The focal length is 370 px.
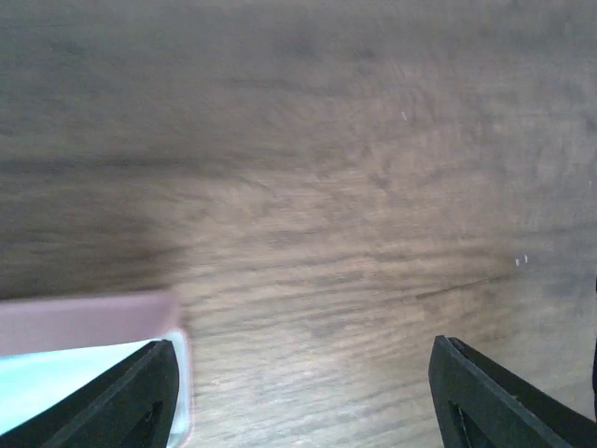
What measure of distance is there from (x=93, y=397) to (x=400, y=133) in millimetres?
218

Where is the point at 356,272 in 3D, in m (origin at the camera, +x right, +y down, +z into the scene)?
(0.033, 0.027, 0.224)

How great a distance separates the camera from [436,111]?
24.2cm

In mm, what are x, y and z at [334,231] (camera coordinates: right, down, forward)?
(19, 2, 222)

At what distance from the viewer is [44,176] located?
0.18 meters

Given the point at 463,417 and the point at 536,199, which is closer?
the point at 463,417

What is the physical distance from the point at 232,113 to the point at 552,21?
25.1 centimetres

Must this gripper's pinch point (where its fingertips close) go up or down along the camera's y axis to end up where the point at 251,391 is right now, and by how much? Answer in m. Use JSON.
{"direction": "down", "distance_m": 0.058}

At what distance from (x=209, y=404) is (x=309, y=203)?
12.6 centimetres

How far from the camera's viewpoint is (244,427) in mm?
204

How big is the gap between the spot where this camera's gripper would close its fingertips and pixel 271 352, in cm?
12.2

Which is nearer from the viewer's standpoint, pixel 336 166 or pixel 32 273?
pixel 32 273

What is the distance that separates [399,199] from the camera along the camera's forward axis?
0.23m

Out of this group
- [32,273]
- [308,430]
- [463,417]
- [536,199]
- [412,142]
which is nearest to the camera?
[463,417]

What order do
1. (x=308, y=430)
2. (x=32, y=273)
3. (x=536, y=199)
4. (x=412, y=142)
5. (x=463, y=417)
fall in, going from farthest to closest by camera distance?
(x=536, y=199), (x=412, y=142), (x=308, y=430), (x=32, y=273), (x=463, y=417)

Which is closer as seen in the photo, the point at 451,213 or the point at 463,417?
the point at 463,417

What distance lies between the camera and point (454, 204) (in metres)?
0.24

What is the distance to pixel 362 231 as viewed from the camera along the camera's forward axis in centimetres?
22.6

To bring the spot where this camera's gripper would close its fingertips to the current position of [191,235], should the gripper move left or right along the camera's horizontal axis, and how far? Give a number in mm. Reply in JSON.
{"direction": "left", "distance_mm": 61}

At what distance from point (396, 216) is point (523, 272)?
10.6 cm

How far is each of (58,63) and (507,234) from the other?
292 millimetres

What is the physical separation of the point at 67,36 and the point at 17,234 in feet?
0.35

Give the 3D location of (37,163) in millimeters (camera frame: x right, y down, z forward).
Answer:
(-134, -32, 183)

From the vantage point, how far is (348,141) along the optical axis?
0.23 m

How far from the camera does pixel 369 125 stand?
23.0 cm

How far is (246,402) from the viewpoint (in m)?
0.20

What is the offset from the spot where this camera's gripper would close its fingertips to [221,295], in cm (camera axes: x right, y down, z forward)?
(-4.6, 0.3, 10.9)
